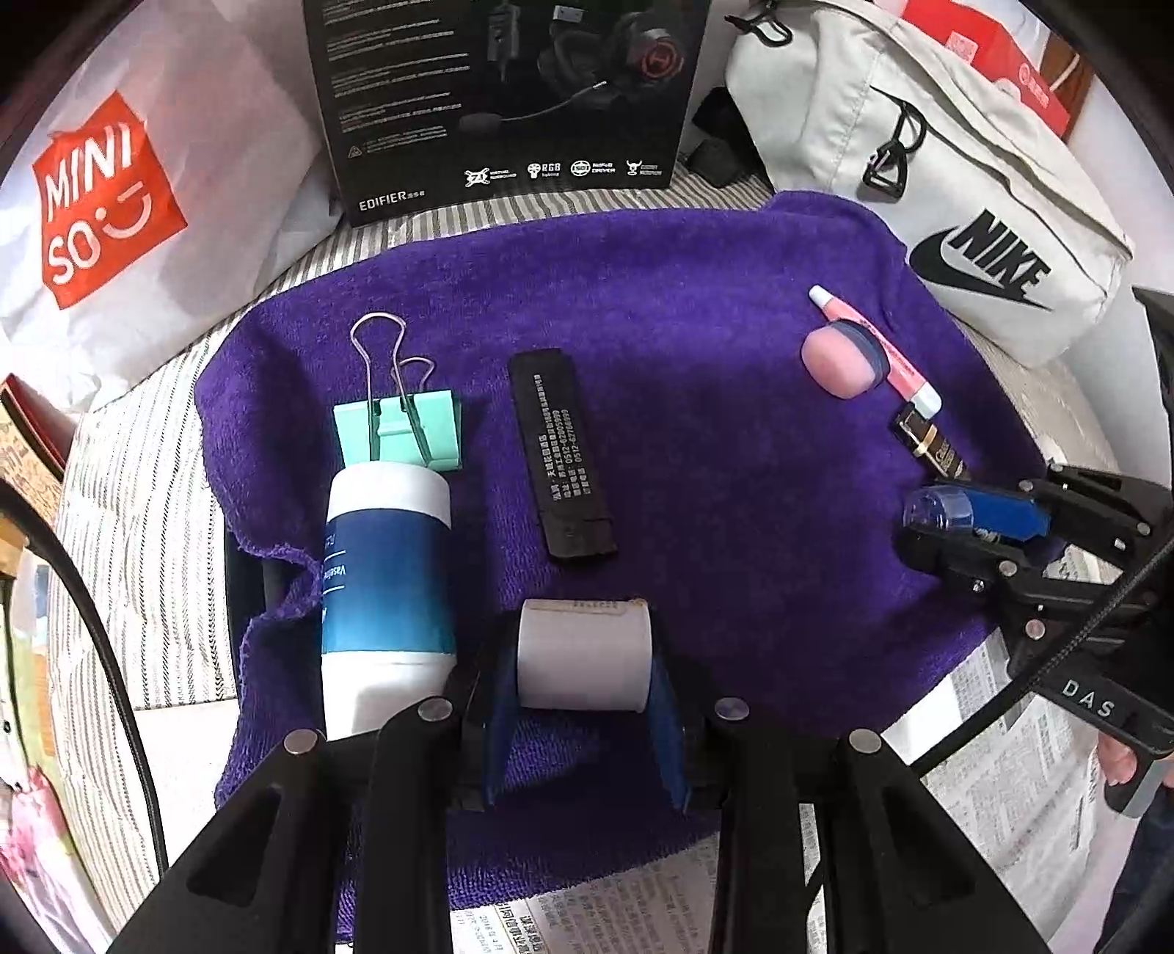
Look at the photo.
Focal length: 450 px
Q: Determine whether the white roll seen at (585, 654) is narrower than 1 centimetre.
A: no
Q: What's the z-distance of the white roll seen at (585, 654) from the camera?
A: 10.0 centimetres
